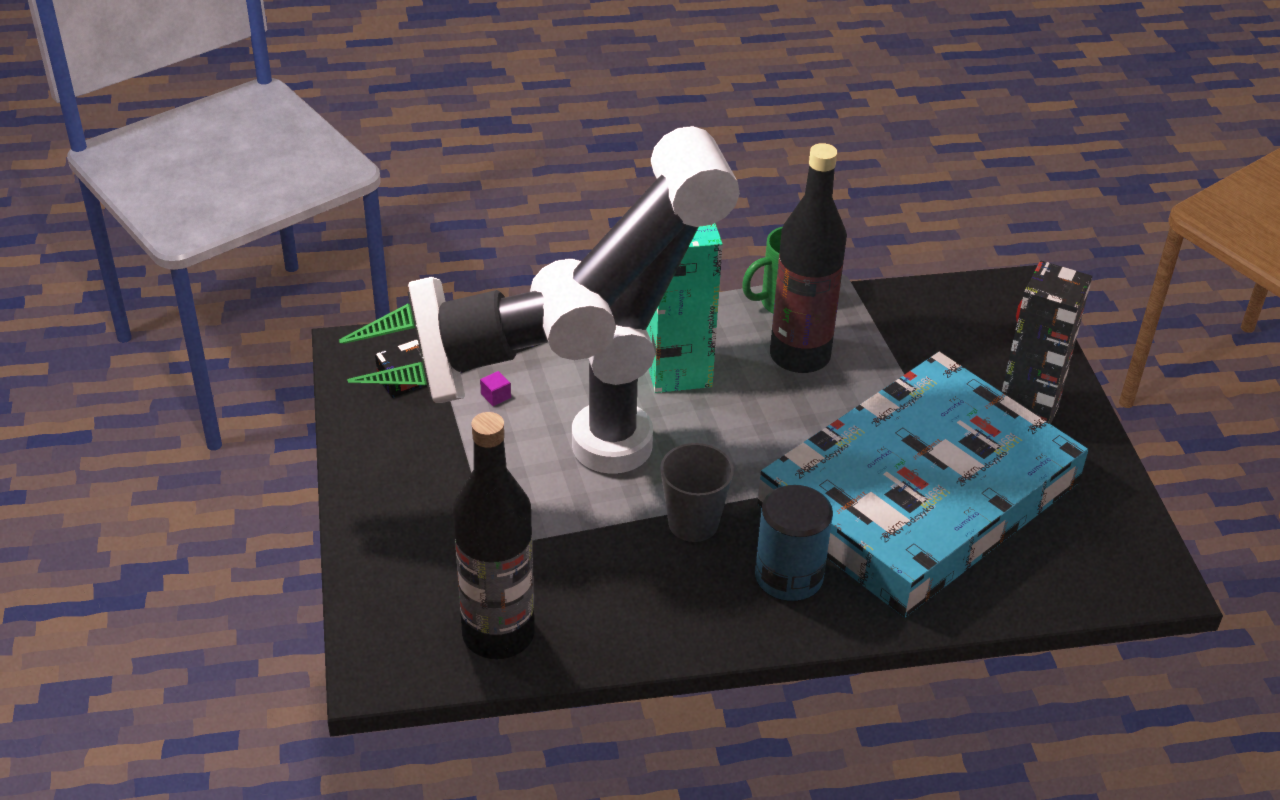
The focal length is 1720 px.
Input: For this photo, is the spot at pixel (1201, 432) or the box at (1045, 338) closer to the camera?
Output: The box at (1045, 338).
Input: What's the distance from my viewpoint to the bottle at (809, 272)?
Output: Around 2.00m.
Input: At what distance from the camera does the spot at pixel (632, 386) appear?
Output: Around 1.92m.
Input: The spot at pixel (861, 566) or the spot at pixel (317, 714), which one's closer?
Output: The spot at pixel (861, 566).
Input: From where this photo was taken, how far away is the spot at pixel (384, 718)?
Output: Around 1.73m.
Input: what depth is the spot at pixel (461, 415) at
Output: Around 2.04m.
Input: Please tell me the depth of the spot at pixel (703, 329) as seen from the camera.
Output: Around 2.02m.
